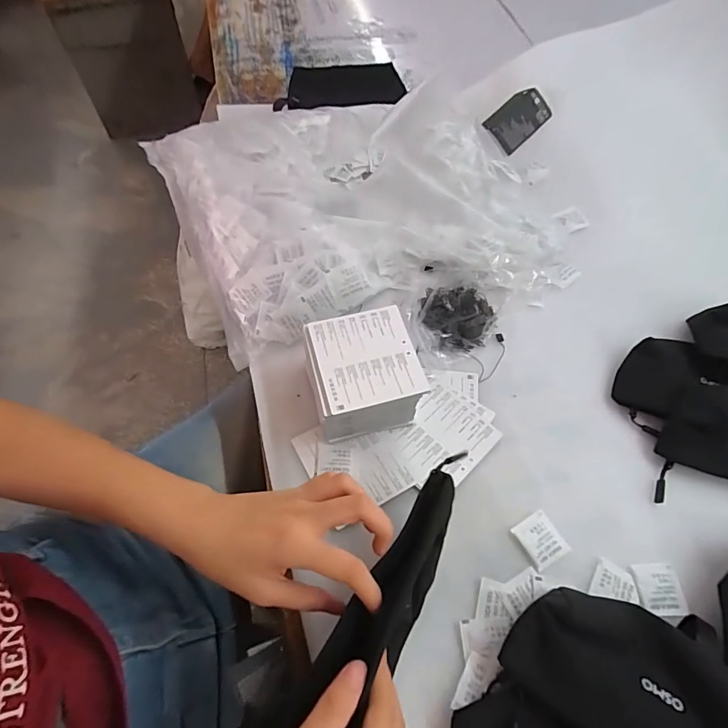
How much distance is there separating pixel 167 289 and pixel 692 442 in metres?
1.447

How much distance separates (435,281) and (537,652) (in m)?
0.375

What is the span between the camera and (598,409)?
0.464 metres

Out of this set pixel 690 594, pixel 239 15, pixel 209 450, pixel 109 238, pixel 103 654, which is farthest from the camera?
pixel 109 238

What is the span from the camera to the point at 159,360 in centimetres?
132.7

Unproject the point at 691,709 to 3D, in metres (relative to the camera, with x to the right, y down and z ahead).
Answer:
(0.221, 0.233, 0.285)

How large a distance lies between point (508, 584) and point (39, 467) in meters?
0.383

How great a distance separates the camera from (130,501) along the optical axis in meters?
0.305

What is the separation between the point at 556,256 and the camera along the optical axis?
1.826ft

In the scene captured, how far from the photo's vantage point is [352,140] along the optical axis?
577mm

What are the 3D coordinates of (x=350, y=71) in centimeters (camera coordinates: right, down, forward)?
(-2.0, -46.6, 69.8)

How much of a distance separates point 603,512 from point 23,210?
2222 millimetres

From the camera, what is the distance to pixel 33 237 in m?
1.642

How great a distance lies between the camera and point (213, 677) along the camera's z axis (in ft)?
1.218

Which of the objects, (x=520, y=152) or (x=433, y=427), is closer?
(x=433, y=427)

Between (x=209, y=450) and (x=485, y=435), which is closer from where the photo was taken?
(x=485, y=435)

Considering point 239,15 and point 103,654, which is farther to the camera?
point 239,15

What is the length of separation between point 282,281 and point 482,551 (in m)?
0.332

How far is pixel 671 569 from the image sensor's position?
0.384 metres

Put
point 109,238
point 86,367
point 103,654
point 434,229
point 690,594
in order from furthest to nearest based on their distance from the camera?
1. point 109,238
2. point 86,367
3. point 434,229
4. point 690,594
5. point 103,654

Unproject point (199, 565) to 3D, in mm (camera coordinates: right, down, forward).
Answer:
(-112, 137, 293)

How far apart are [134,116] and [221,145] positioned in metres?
1.448

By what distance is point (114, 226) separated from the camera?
162.0 centimetres
